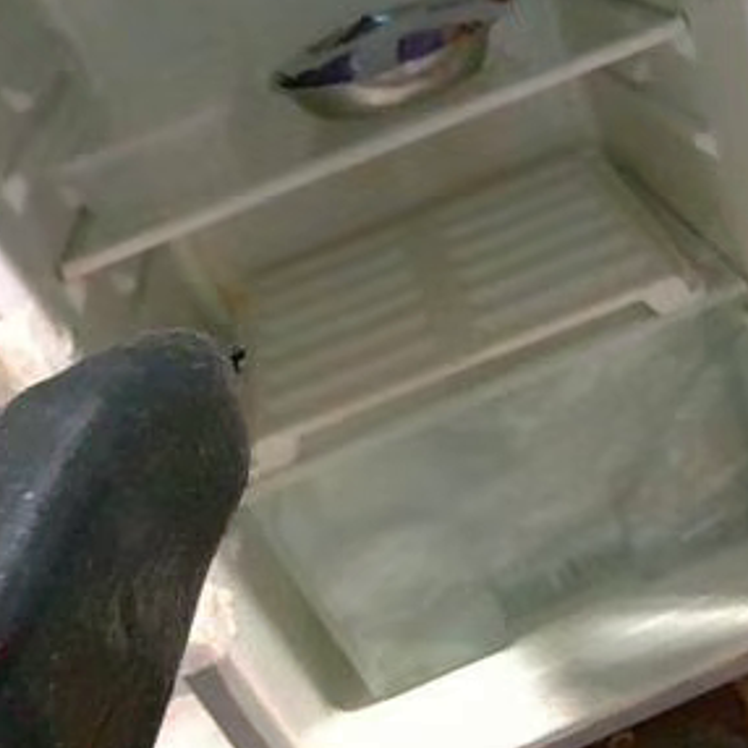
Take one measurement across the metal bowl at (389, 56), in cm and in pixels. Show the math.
Physical size: about 13.8 cm
Edge pixels: (291, 96), (510, 8)
Size in pixels = sqrt((510 - 291)^2 + (96 - 8)^2) = 236 px
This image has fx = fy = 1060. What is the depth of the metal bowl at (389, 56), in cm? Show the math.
Depth = focal length * physical size / size in pixels = 1060 * 13.8 / 236 = 62.0 cm
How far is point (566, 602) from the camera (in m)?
0.794
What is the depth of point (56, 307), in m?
0.559
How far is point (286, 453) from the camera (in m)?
0.669
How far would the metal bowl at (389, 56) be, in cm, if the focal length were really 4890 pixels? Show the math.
Depth = focal length * physical size / size in pixels = 4890 * 13.8 / 236 = 285.9 cm
